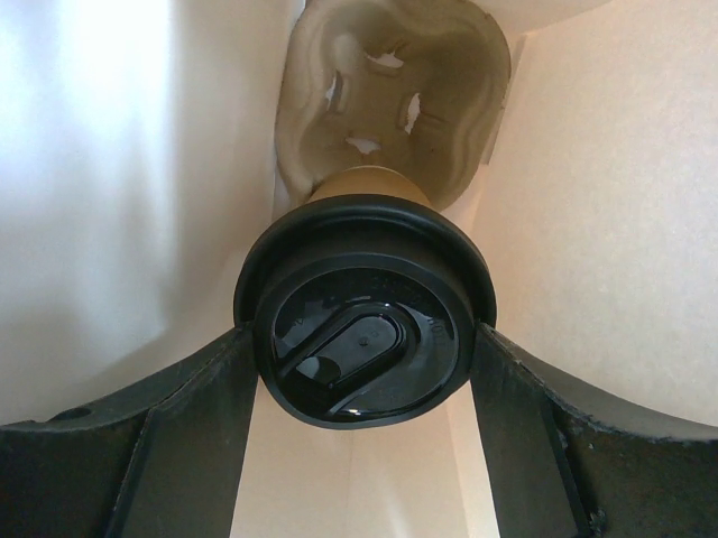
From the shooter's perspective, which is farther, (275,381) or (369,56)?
(369,56)

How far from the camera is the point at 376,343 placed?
0.134 m

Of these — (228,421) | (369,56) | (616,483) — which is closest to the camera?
(616,483)

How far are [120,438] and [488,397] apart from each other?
0.092 m

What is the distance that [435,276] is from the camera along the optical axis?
4.75 inches

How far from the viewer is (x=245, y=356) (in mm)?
127

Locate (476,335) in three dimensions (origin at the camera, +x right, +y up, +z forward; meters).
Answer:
(0.034, -0.018, 0.137)

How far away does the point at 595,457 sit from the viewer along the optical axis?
6.6 centimetres

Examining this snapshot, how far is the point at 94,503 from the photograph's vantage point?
6.1 cm

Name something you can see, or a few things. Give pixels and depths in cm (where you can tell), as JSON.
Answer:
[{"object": "takeout coffee", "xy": [365, 308], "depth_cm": 12.7}, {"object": "tan paper bag", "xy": [606, 202]}, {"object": "beige moulded-pulp cup carrier", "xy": [393, 91]}]

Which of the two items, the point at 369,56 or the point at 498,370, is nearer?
the point at 498,370

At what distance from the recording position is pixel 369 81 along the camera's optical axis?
20.6cm

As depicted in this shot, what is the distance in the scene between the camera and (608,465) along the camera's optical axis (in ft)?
0.203

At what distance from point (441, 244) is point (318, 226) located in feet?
0.120

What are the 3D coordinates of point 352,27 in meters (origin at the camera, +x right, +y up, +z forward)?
(-0.007, 0.110, 0.193)

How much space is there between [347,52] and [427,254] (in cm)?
12.3

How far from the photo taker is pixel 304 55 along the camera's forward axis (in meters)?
0.188

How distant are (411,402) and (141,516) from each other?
3.47 inches
